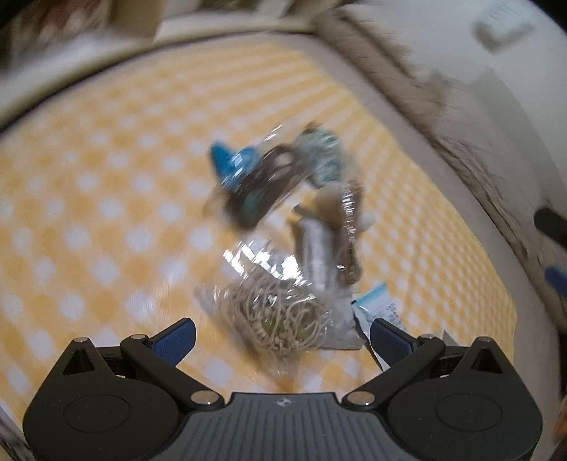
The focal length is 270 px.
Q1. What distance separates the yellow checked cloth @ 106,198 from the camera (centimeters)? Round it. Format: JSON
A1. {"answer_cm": 19}

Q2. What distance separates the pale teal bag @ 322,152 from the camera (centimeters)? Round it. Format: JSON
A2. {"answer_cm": 32}

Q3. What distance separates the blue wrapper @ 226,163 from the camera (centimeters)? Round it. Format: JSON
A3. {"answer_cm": 26}

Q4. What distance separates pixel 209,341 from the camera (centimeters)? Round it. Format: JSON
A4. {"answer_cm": 20}

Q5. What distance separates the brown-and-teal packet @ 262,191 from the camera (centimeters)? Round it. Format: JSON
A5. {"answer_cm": 26}

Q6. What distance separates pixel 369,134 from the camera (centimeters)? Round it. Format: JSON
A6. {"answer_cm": 50}

